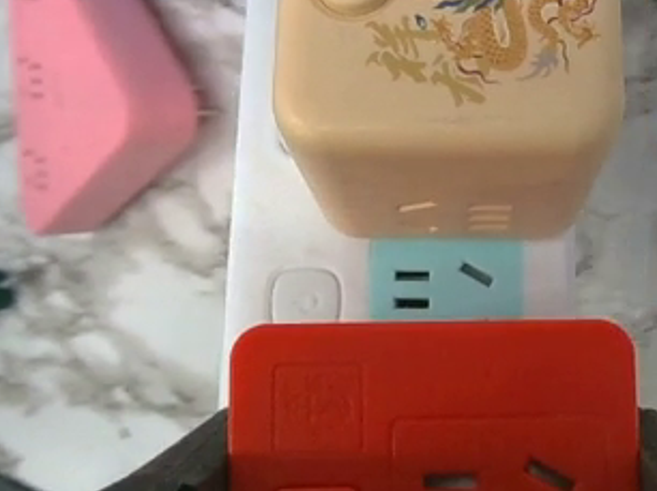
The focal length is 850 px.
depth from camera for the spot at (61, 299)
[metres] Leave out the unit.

0.495

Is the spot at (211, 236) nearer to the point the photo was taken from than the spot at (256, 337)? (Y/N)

N.

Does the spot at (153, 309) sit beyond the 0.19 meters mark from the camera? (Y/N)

Y.

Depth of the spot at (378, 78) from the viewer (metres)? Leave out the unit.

0.121

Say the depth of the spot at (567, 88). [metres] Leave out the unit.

0.117

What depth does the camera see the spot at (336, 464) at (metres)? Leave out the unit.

0.118

